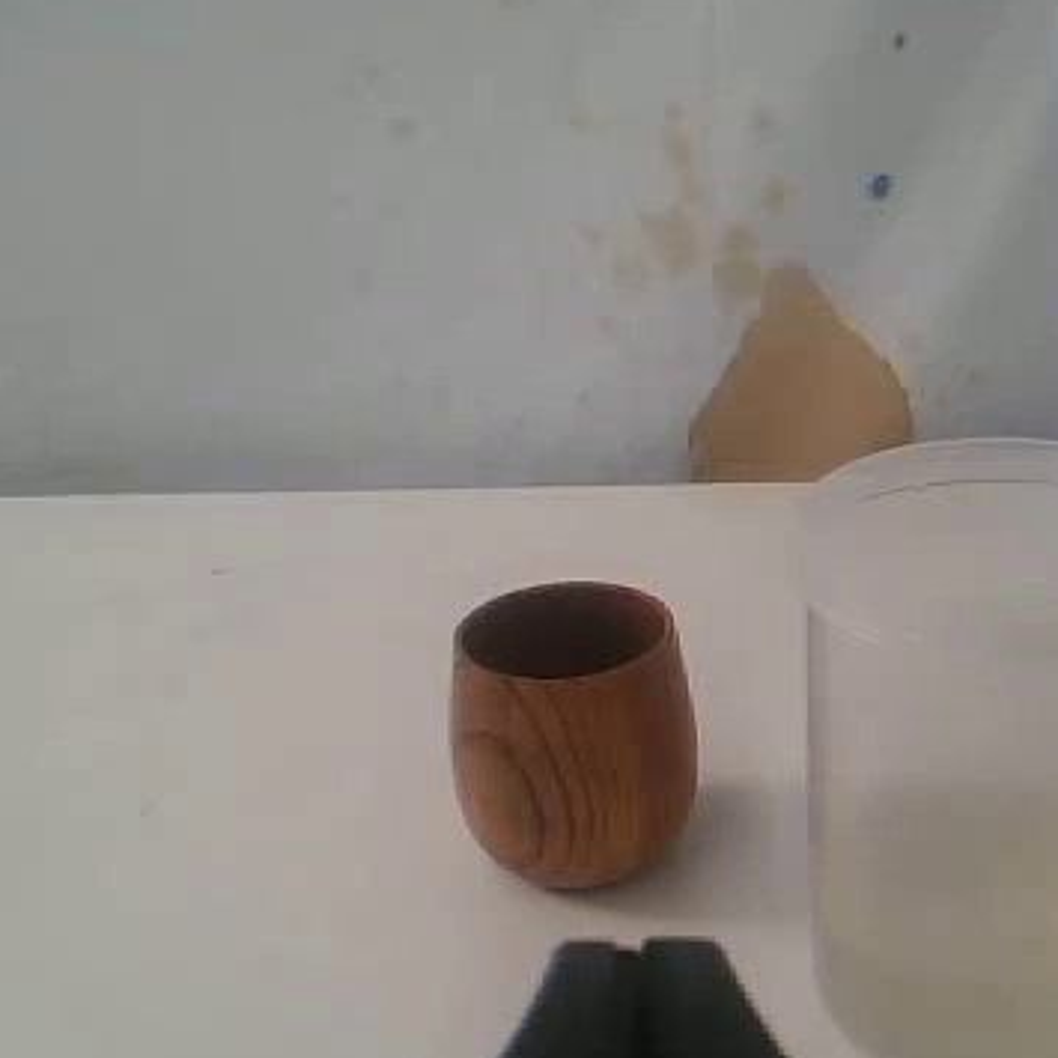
Width-wise, the wooden cup at (573, 737) comes in at 7 centimetres.
The distance from the camera to the wooden cup at (573, 737) is 40 centimetres.
From the lens, the frosted plastic cup at (1002, 764) is about 32 centimetres away.
